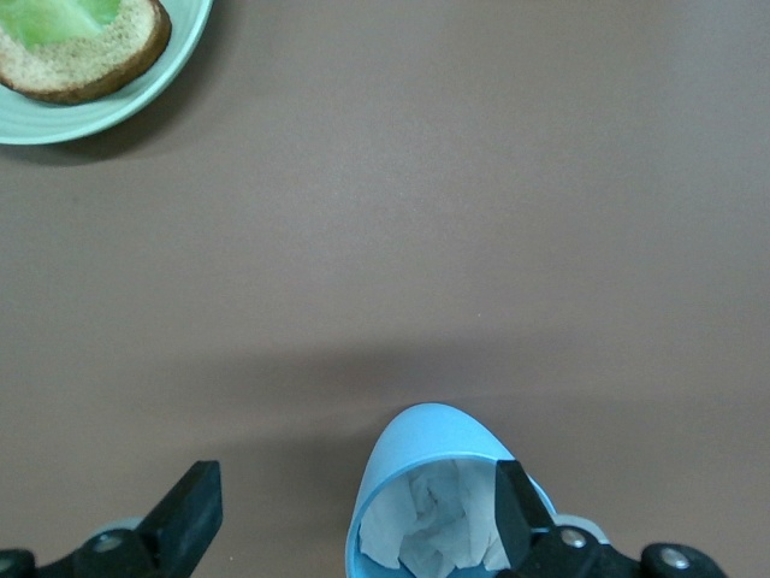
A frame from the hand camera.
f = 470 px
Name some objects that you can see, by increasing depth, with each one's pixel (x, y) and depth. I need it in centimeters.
1. blue plastic cup: [424, 434]; 19.6 cm
2. white cloth: [436, 519]; 20.4 cm
3. bread slice: [72, 70]; 23.6 cm
4. light green plate: [23, 121]; 24.3 cm

